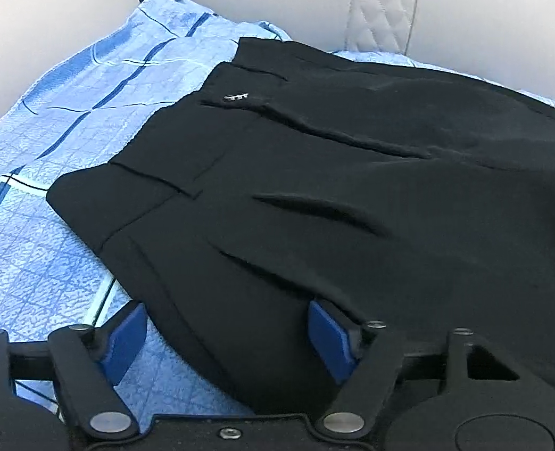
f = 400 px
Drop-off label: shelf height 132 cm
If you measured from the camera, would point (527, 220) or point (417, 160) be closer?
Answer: In the depth comparison of point (527, 220) and point (417, 160), the closer one is point (527, 220).
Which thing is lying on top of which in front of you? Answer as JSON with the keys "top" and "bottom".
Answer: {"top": "black garment", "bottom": "blue patterned cloth"}
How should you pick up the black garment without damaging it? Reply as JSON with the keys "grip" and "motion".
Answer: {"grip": "pinch a fold of the fabric gently", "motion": "lift slowly so it does not snag or stretch"}
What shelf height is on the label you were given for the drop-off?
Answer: The label gives a shelf height of 132 cm.
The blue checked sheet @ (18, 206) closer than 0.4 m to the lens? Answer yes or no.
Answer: Yes.
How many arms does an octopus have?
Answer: An octopus has eight arms.
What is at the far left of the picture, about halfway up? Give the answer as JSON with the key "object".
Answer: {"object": "light blue cloth with darker lines"}
